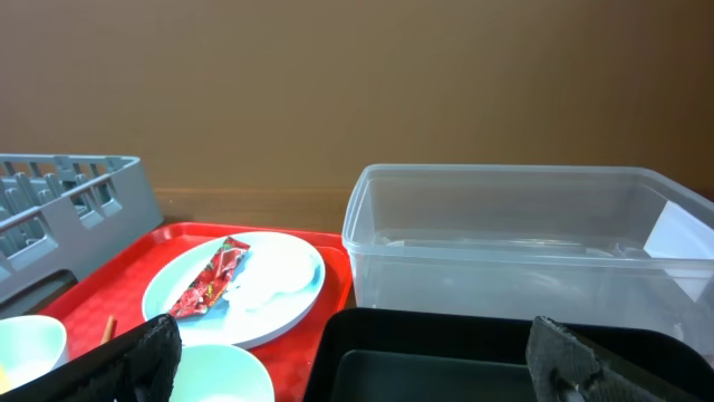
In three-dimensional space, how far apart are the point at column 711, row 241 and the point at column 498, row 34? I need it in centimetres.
That's roughly 35 centimetres.
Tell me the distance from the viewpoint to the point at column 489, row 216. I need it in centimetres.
Roughly 44 centimetres from the viewpoint.
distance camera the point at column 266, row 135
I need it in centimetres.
Approximately 61 centimetres.
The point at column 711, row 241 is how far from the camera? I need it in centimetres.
Maybe 30 centimetres.
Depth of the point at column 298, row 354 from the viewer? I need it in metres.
Close to 0.32 metres.
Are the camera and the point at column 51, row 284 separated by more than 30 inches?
no
